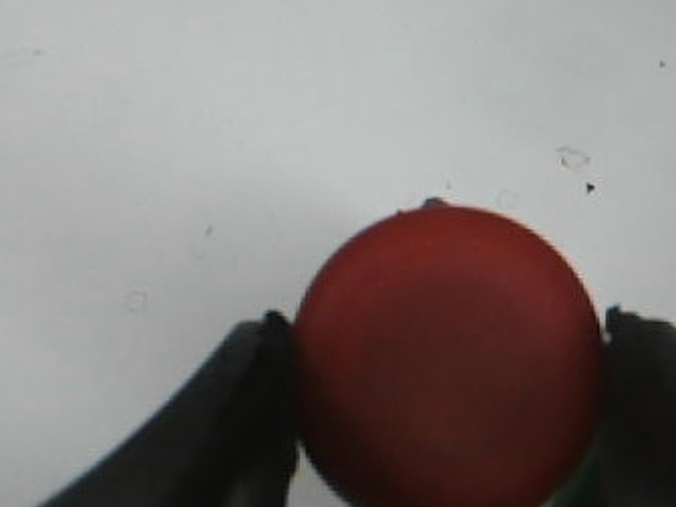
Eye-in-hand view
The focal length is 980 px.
**Question:** Does the point at <423, 286> lie farther from the camera than the point at <493, 170>? Write 1 for yes and 0 for no.
**Answer:** 0

**Question:** Let me know the depth of the point at <9, 23>.
**Answer:** That's 0.279 m.

**Question:** Could you tell me how far apart the point at <423, 286> and the point at <672, 55> really are?
**Answer:** Roughly 0.196 m.

**Question:** Camera-to-point at <534, 214> range?
**Answer:** It's roughly 0.278 m from the lens.

**Question:** For this image, determine the depth of the point at <672, 55>.
**Answer:** Maybe 0.283 m.

